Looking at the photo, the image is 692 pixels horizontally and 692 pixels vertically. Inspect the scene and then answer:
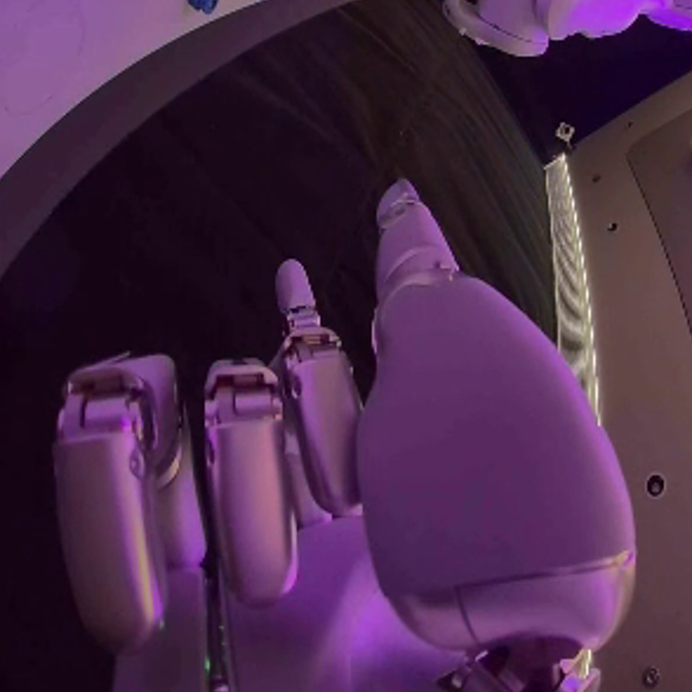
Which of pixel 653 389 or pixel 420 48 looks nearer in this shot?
pixel 653 389

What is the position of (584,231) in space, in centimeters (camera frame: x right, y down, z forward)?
(158.5, -60.5, 168.6)

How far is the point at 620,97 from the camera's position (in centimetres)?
166.4

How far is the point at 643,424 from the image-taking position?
966mm

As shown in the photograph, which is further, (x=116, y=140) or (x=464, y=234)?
(x=464, y=234)

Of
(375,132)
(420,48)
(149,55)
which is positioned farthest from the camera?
(420,48)

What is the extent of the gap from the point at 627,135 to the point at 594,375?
5.569 feet

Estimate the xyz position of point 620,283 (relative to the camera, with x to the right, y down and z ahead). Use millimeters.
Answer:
(1492, -262, 1316)

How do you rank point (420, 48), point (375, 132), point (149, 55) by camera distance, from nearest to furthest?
point (149, 55) < point (375, 132) < point (420, 48)

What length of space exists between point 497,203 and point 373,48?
0.855 meters

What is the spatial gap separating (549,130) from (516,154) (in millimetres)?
782

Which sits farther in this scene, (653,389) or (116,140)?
(653,389)

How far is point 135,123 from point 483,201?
1417mm

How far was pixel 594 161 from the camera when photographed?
183.3cm

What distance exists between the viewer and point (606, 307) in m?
1.350

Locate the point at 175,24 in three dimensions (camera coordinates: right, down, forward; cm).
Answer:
(-15.5, -21.9, 20.1)

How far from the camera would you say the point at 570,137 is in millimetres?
2140

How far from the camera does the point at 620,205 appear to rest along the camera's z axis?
4.861ft

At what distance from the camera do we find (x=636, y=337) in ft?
3.720

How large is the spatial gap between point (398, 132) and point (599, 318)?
1.327 meters

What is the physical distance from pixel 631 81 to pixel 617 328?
1.881m

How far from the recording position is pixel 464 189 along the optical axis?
4.033 feet

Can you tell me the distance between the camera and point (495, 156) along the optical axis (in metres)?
1.593
